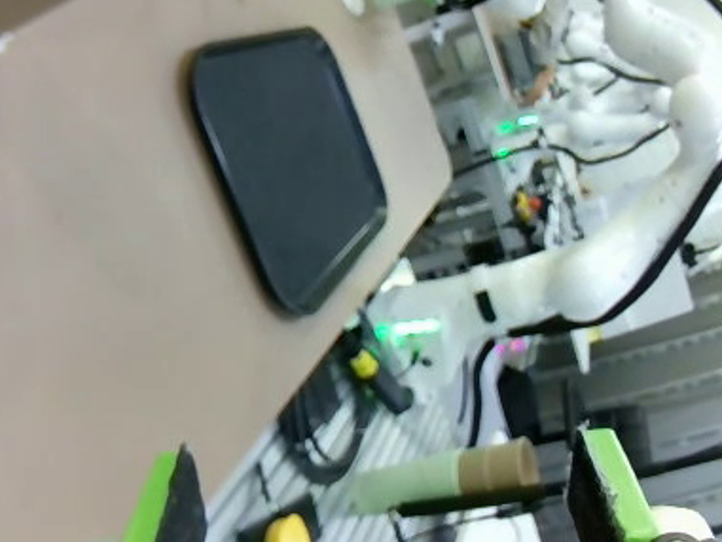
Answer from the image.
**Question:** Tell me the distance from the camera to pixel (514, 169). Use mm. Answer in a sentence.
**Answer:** Pixel (514, 169) sits about 2546 mm away.

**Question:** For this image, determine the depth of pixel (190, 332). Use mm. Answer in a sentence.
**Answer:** Its depth is about 497 mm.

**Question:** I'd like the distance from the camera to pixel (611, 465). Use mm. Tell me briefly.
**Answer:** Maybe 120 mm.

